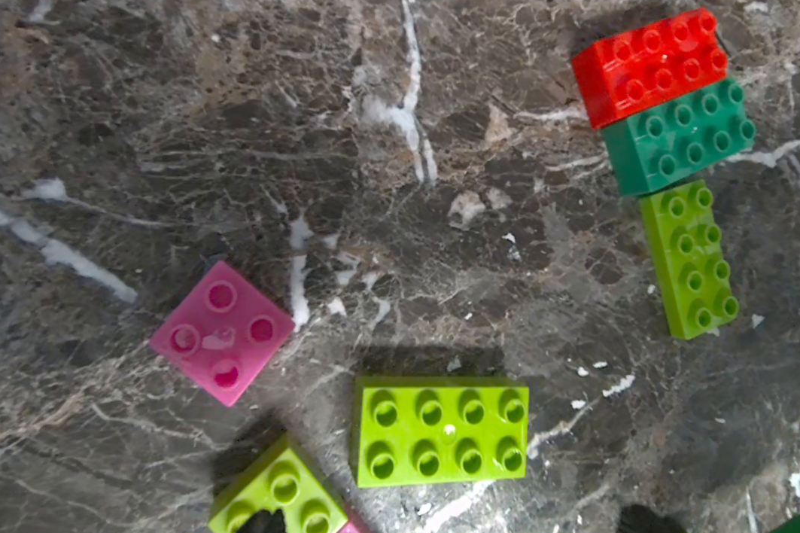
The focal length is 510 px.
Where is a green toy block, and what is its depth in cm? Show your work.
Pixel: (437, 429)
Edges: (354, 432), (527, 432)
Span in the image = 527 - 354 = 173 px
True span ≈ 6.5 cm
Depth = focal length · true span / span in the image = 510 · 6.5 / 173 = 19.2 cm
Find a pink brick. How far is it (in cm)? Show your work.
Pixel: (226, 328)
Edges: (183, 301), (264, 366)
Span in the image = √((264 - 183)² + (366 - 301)²) = 104 px
True span ≈ 3.1 cm
Depth = focal length · true span / span in the image = 510 · 3.1 / 104 = 15.2 cm
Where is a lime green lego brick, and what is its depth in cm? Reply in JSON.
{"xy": [277, 482], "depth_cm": 16.3}
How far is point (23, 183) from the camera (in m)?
0.162
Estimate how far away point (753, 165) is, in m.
0.260
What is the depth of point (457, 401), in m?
0.184
